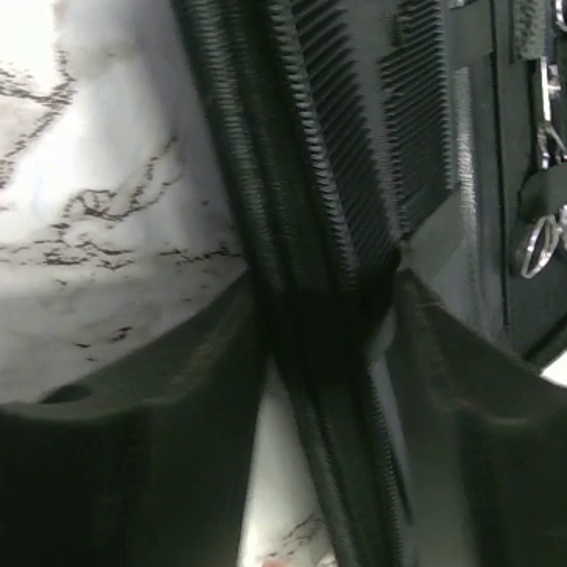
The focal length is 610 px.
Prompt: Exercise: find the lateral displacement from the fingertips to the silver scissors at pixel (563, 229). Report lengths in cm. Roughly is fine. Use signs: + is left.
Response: -9

